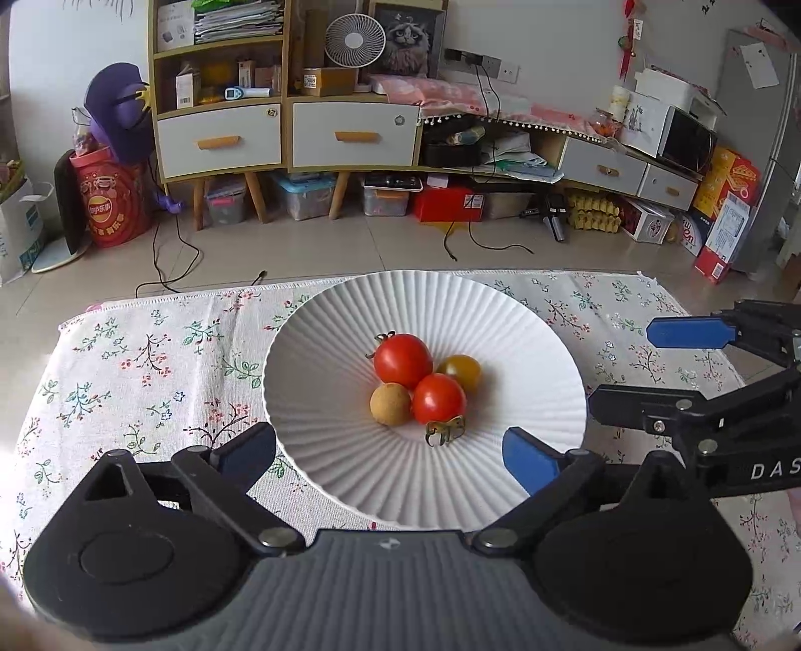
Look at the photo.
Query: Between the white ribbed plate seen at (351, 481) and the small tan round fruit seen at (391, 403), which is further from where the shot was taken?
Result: The small tan round fruit.
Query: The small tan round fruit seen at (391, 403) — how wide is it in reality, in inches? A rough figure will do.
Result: 1 in.
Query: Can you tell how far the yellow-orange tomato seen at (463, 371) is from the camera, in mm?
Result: 245 mm.
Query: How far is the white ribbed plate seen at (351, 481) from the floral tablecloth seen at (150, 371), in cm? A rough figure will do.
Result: 19 cm.
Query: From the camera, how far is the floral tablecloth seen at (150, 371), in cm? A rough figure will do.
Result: 25 cm.
